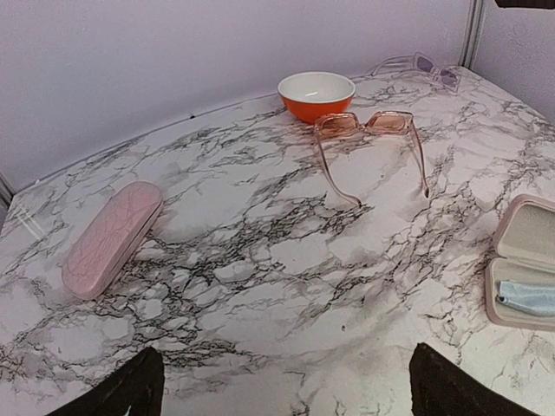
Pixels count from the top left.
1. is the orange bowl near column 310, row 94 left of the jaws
No
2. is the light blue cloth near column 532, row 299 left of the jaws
No
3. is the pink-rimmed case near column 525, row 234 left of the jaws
No
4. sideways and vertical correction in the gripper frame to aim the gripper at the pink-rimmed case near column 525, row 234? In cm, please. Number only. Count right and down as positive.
[23.7, 2.3]
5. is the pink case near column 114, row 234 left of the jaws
Yes
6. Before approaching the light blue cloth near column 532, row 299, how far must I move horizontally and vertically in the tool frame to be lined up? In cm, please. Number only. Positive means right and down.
[24.2, 7.4]
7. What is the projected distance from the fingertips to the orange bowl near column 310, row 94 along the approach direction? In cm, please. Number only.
42.9
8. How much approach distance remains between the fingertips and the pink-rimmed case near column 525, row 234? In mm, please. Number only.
130
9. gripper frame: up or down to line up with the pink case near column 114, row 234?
down
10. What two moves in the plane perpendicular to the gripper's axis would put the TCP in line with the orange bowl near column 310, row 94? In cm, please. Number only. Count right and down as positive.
[4.3, -7.6]
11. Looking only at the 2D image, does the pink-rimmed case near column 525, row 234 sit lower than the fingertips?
No
